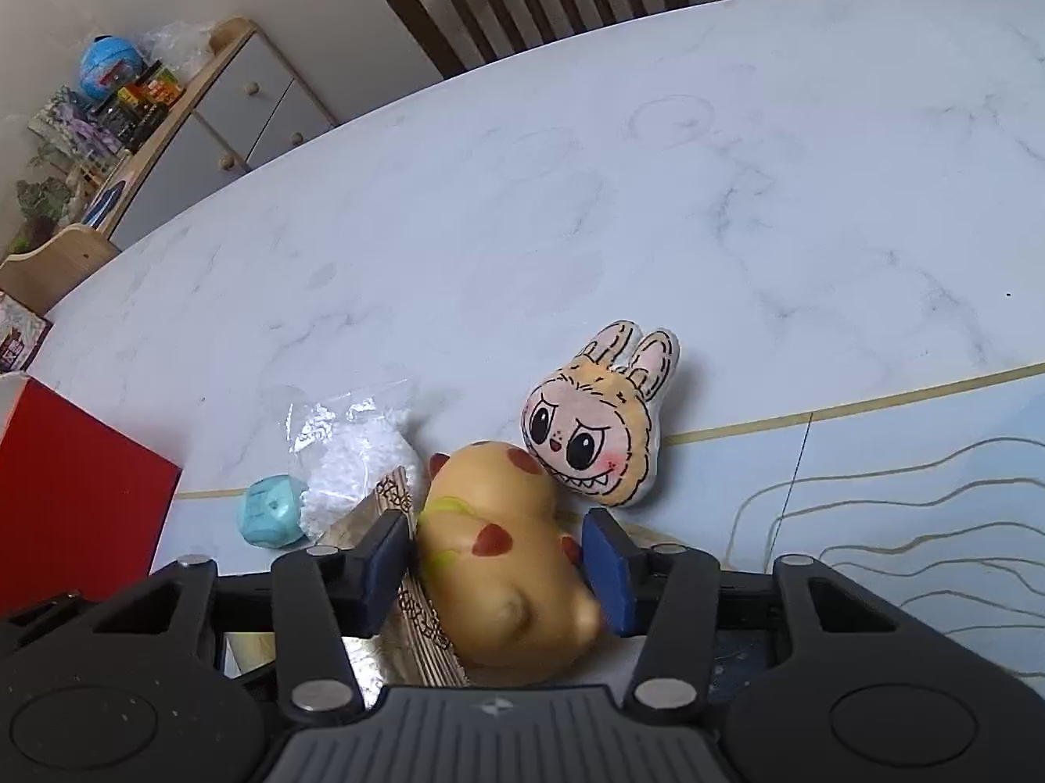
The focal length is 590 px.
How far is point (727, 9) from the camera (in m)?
0.29
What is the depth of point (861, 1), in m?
0.25
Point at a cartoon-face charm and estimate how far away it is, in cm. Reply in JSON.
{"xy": [589, 424], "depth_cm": 16.9}
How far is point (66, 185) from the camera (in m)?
0.72
